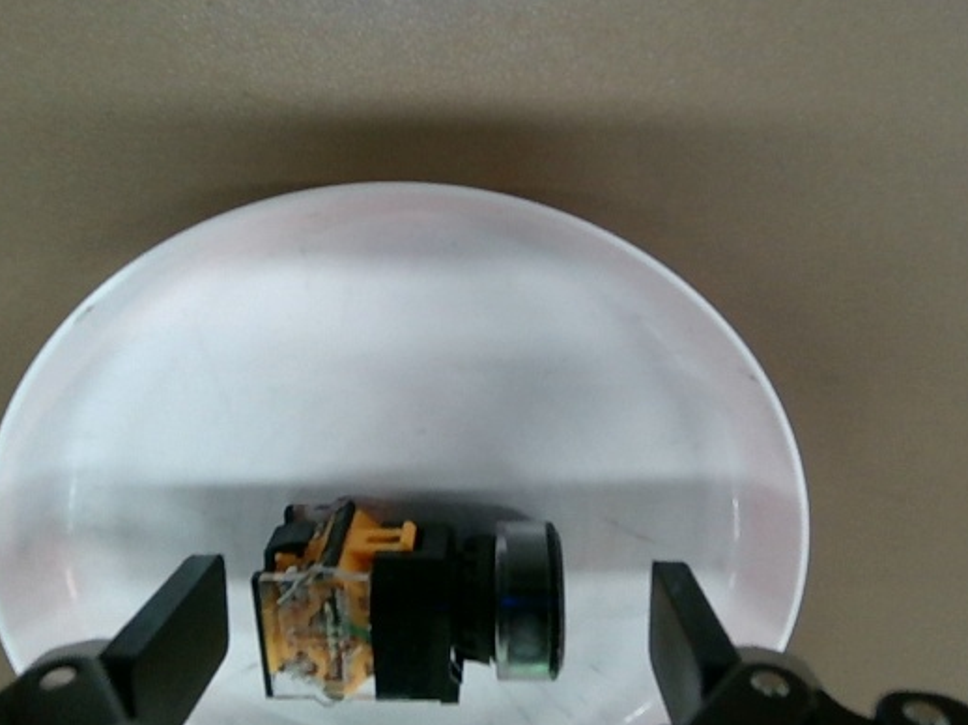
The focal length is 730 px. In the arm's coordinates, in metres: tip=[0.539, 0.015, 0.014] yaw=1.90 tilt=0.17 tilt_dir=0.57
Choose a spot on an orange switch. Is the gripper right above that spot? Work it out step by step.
Orange switch: pixel (341, 613)
Going straight down, the gripper lands at: (444, 578)
Error right in the image ≈ -0.022 m
Error up in the image ≈ -0.001 m
Image right, in the arm's axes = (cos(yaw), sin(yaw)) = (cos(1.90), sin(1.90)) = (-0.323, 0.946)
Image up, in the arm's axes = (-sin(yaw), cos(yaw)) = (-0.946, -0.323)
Move = error right × image right + error up × image up = -0.022 × (-0.323, 0.946) + (-0.001) × (-0.946, -0.323) = (0.008, -0.020) m
Target = tip + move = (0.539, 0.015) + (0.008, -0.020) = (0.547, -0.005) m
Distance to move = √(0.008² + (-0.020)²) = 0.022 m
Lined up (within 0.02 m)? 0.022 ≥ 0.02, so no
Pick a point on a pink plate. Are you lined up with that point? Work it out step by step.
Pink plate: pixel (397, 333)
Going straight down, the gripper lands at: (444, 578)
Error right in the image ≈ -0.009 m
Error up in the image ≈ 0.055 m
Image right, in the arm's axes = (cos(yaw), sin(yaw)) = (cos(1.90), sin(1.90)) = (-0.323, 0.946)
Image up, in the arm's axes = (-sin(yaw), cos(yaw)) = (-0.946, -0.323)
Move = error right × image right + error up × image up = -0.009 × (-0.323, 0.946) + 0.055 × (-0.946, -0.323) = (-0.049, -0.026) m
Target = tip + move = (0.539, 0.015) + (-0.049, -0.026) = (0.490, -0.011) m
Distance to move = √((-0.049)² + (-0.026)²) = 0.055 m
Lined up (within 0.02 m)? 0.055 ≥ 0.02, so no
